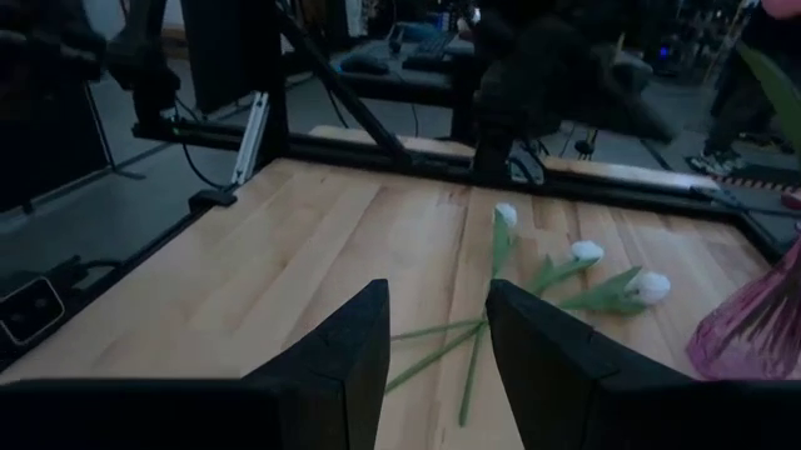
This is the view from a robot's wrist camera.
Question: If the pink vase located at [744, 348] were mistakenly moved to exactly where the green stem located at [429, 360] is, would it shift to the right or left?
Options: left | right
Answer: left

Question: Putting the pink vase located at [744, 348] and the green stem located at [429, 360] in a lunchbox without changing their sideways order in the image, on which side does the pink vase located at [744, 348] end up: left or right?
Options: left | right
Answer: right

